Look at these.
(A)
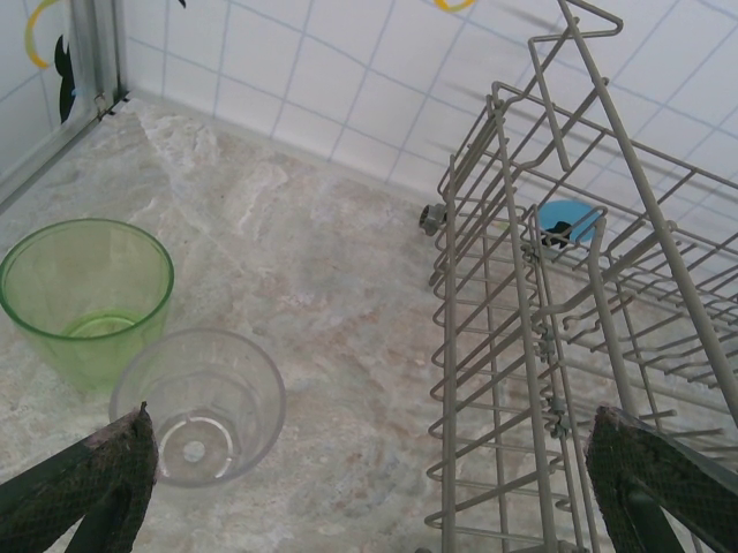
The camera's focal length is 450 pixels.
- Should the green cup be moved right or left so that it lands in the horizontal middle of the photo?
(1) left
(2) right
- 2
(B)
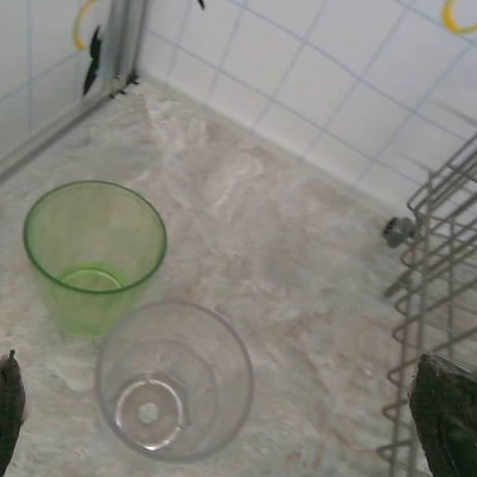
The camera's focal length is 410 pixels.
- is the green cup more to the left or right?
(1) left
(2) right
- 1
